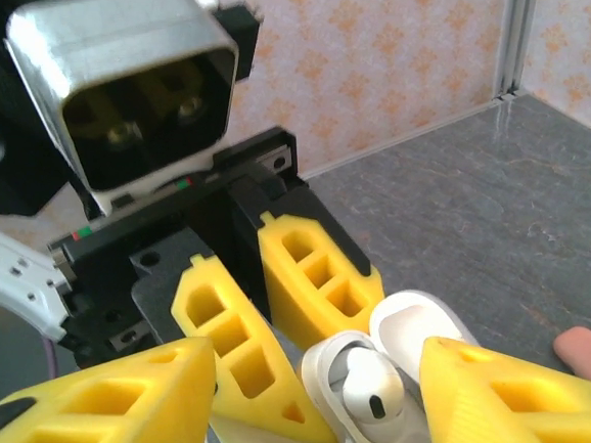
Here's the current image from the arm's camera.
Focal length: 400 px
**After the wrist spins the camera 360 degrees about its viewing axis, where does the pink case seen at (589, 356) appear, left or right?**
right

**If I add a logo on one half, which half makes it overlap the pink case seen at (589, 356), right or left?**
right

